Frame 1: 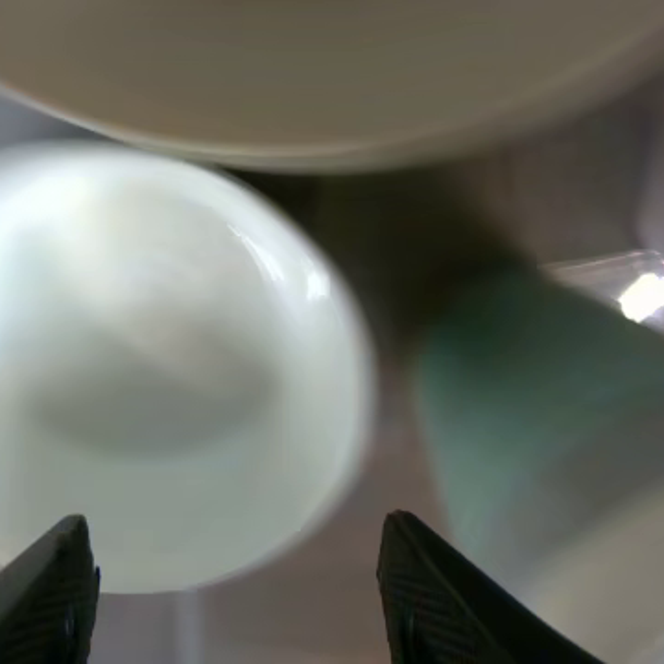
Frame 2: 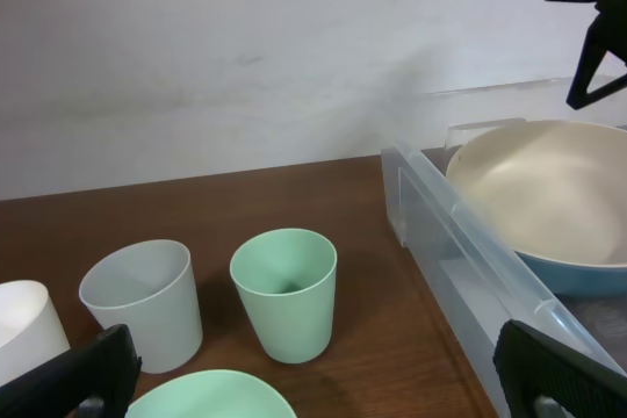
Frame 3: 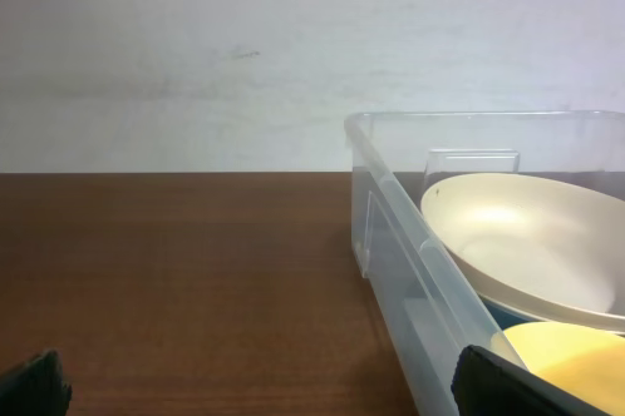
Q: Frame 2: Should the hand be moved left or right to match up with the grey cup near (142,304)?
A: left
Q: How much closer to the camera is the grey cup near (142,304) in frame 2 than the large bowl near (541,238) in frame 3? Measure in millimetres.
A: 144
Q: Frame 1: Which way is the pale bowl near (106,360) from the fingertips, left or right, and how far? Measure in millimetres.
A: left 46
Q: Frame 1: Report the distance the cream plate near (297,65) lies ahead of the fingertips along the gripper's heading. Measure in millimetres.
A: 108
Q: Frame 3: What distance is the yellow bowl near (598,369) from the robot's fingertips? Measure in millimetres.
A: 251
